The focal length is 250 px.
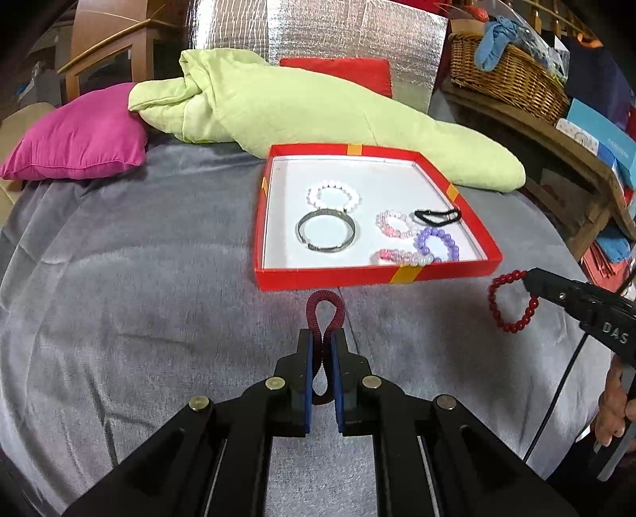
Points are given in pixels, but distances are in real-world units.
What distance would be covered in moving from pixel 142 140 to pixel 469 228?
1.835ft

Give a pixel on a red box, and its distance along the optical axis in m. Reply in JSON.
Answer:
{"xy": [330, 277], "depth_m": 0.208}

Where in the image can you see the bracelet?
(511,302)

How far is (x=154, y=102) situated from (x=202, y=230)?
292mm

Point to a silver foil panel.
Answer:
(318, 40)

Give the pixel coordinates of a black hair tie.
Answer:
(437,216)

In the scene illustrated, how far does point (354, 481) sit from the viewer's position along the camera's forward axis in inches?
4.46

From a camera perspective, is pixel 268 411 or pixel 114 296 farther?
pixel 114 296

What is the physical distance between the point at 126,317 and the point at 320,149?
0.363m

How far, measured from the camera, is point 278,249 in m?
0.245

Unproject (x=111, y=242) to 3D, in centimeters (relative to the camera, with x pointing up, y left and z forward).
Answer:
(4.0, 26.7, 22.9)

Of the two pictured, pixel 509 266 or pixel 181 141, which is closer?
pixel 509 266

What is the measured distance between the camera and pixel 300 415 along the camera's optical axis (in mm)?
68

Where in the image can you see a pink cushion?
(80, 135)

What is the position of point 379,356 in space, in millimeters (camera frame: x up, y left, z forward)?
(-63, -46, 173)

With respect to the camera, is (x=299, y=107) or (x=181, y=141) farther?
(x=181, y=141)

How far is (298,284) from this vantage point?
0.209 meters

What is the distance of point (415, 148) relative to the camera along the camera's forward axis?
37.8 cm

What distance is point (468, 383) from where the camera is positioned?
157 millimetres

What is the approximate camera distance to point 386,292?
216mm

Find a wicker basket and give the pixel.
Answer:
[509, 76]

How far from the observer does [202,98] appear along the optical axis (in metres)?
0.293

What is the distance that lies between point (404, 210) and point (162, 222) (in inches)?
12.35
